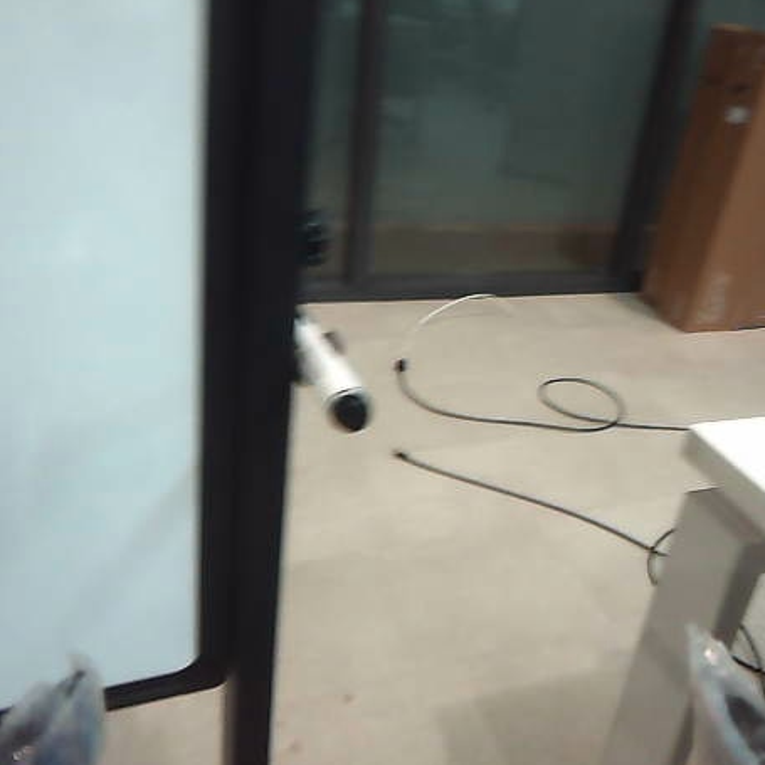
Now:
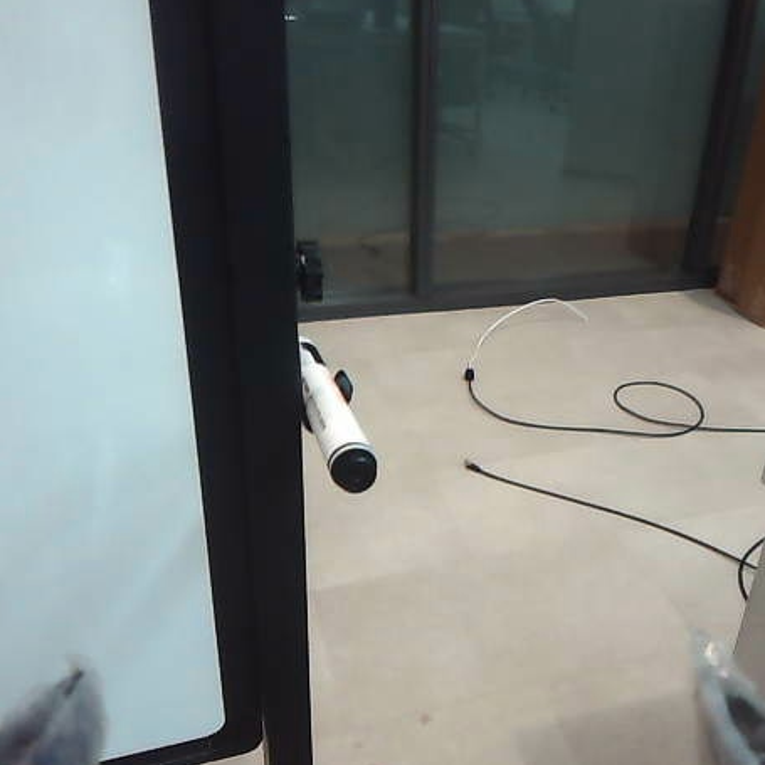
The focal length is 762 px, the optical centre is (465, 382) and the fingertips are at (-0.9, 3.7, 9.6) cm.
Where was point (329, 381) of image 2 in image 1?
[319, 339]
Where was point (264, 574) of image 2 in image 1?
[250, 515]
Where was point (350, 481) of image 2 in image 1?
[348, 422]
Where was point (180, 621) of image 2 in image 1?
[165, 561]
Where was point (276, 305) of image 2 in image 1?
[285, 262]
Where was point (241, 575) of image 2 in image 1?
[226, 518]
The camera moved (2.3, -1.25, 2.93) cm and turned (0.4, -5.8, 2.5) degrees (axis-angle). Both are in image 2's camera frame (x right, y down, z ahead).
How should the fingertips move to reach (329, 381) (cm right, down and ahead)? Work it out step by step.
Match in image 1: (319, 339)
Lens distortion: small
Without the rotation = (319, 339) rotated by (-0.4, 5.8, -2.5) degrees = (396, 350)
Parallax in x = 396 - 329 = 67 px
Pixels from centre = 396 - 465 = -69 px
Depth = (focal length * move right - pixels from centre * move ahead) / parallax = (762 * 2.3 - (-69) * 2.93) / 67 = (1752.6 - (-202.17)) / 67 = 1954.77 / 67 = 29.2 cm
Right of the camera = (x - centre x) * depth / focal length = (329 - 465) * 29.2 / 762 = -5.2 cm
Down from the camera = (y - centre y) * depth / focal length = (381 - 382) * 29.2 / 762 = 0.0 cm
Offset = (right, down, depth) - fingertips = (-5.2, 0.0, 29.2) - (-0.9, 3.7, 9.6) = (-4.3, -3.7, 19.6) cm
Would the fingertips close on that exact spot? no
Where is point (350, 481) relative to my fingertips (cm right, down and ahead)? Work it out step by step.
Match in image 1: (348, 422)
Lens distortion: small
Without the rotation = (348, 422) rotated by (-0.4, 5.8, -2.5) degrees = (428, 430)
Parallax in x = 428 - 350 = 78 px
Pixels from centre = 428 - 465 = -37 px
Depth = (focal length * move right - pixels from centre * move ahead) / parallax = (762 * 2.3 - (-37) * 2.93) / 78 = (1752.6 - (-108.41)) / 78 = 1861.01 / 78 = 23.9 cm
Right of the camera = (x - centre x) * depth / focal length = (350 - 465) * 23.9 / 762 = -3.6 cm
Down from the camera = (y - centre y) * depth / focal length = (481 - 382) * 23.9 / 762 = 3.1 cm
Offset = (right, down, depth) - fingertips = (-3.6, 3.1, 23.9) - (-0.9, 3.7, 9.6) = (-2.7, -0.6, 14.3) cm
Would the fingertips close on that exact spot? no
